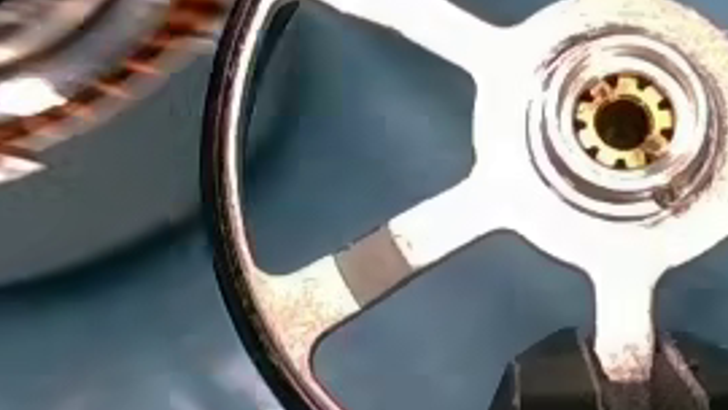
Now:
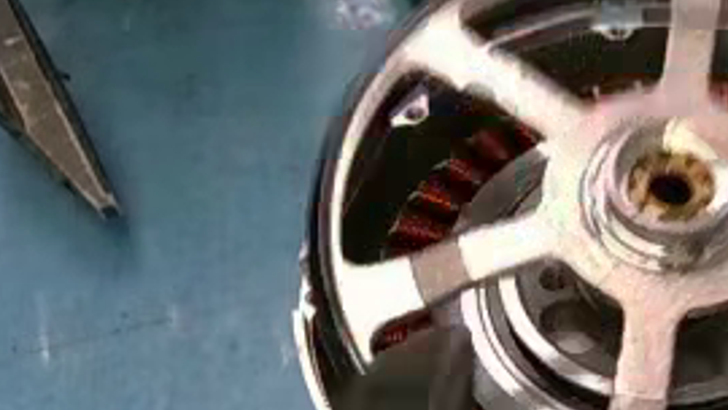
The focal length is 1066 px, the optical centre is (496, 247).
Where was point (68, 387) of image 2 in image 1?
out of view
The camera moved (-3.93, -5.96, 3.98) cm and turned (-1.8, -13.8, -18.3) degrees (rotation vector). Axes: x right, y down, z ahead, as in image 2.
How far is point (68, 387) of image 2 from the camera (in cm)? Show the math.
In image 1: out of view, so can't triangulate
Estimated depth: about 18.5 cm
